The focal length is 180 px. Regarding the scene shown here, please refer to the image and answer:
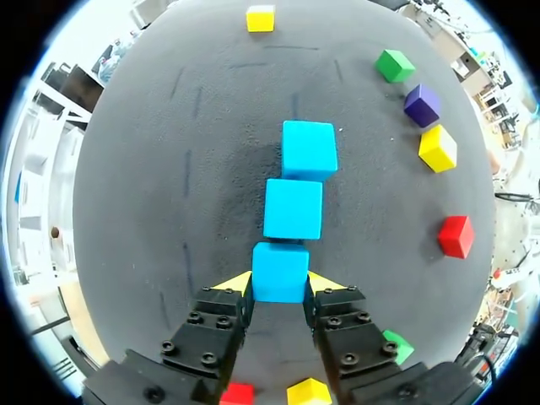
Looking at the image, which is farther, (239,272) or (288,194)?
(239,272)

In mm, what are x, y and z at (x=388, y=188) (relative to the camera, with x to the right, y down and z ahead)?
(88, -14, 121)

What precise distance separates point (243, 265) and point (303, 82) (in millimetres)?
155

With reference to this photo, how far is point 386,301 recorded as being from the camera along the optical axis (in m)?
0.115

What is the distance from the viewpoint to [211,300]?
0.070 metres

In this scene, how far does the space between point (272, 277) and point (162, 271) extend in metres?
0.092

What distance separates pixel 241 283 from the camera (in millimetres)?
87

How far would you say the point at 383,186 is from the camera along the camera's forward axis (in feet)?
0.398

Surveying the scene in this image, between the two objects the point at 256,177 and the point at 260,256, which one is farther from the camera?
the point at 256,177

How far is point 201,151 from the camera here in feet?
0.394

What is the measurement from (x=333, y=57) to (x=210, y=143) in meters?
0.153

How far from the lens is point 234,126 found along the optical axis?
122 millimetres

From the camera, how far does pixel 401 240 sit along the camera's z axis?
11.9cm

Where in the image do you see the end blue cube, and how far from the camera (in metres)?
[278, 272], 0.091 metres

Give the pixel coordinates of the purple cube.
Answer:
(421, 105)

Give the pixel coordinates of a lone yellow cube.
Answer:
(260, 17)

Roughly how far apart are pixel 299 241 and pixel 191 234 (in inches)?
2.98

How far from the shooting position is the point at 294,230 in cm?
8.9

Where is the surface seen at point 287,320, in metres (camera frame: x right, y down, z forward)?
(0.007, 0.085, 0.113)
